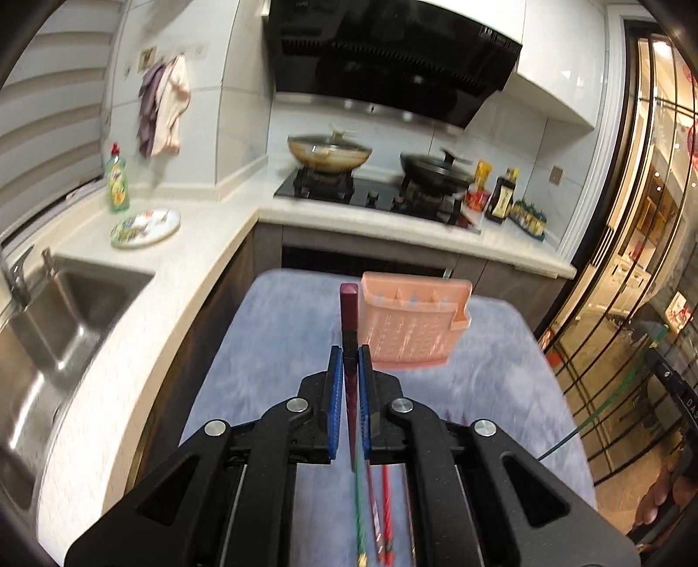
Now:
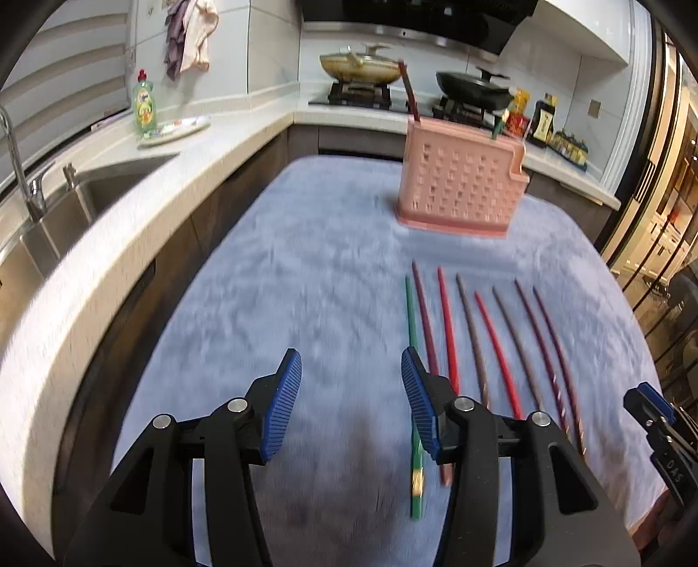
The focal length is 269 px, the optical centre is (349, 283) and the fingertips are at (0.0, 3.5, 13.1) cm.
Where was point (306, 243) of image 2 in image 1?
[274, 391]
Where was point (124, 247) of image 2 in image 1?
[131, 406]
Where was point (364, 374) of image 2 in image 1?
[322, 501]
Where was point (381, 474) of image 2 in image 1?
[338, 557]
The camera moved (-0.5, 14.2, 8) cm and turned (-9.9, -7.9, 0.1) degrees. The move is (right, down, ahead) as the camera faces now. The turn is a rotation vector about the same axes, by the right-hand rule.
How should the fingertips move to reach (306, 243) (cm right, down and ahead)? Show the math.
In image 1: (274, 391)
Lens distortion: too large to triangulate
Estimated depth ≈ 32.4 cm
Right of the camera ≈ -5.4 cm
Down from the camera ≈ -4.9 cm
From the fingertips = (right, down, depth) − fingertips = (-5.4, -4.9, 32.4) − (0.0, 3.5, 13.1) = (-5.4, -8.4, 19.3) cm
Between the fingers? no
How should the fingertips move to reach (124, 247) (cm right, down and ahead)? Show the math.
In image 1: (131, 406)
Lens distortion: too large to triangulate
Estimated depth ≈ 19.7 cm
Right of the camera ≈ -22.7 cm
Down from the camera ≈ -3.6 cm
From the fingertips = (right, down, depth) − fingertips = (-22.7, -3.6, 19.7) − (0.0, 3.5, 13.1) = (-22.7, -7.1, 6.6) cm
Between the fingers? no
